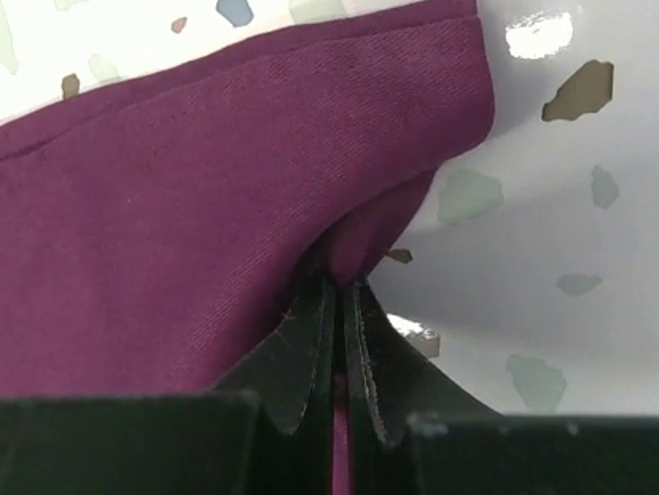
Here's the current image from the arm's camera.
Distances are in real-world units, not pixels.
pixel (629, 75) ↔ pixel (491, 314) distance	6 cm
extra depth of pixel (107, 258) over pixel (300, 245)	3 cm
lens-to-pixel (655, 247) distance	12 cm
pixel (655, 247) to pixel (70, 282) straight line	16 cm
pixel (629, 75) camera depth	11 cm
closest between pixel (70, 282) and pixel (491, 314)	pixel (491, 314)
depth of pixel (484, 97)	12 cm
line length pixel (300, 245) to pixel (107, 258)	6 cm
